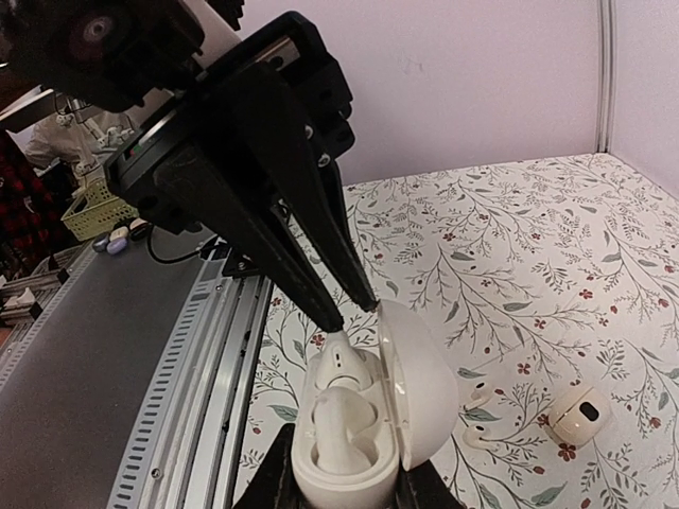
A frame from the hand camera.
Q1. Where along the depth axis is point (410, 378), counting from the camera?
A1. Estimated at 7.2 centimetres.

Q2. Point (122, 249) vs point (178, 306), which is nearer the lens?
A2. Point (178, 306) is nearer the lens.

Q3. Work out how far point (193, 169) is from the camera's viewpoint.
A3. About 10.6 centimetres from the camera.

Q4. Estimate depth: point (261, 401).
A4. 32.8 centimetres from the camera.

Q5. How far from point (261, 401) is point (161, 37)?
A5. They're about 32.7 centimetres apart.

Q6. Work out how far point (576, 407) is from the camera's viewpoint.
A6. Its depth is about 22.7 centimetres.

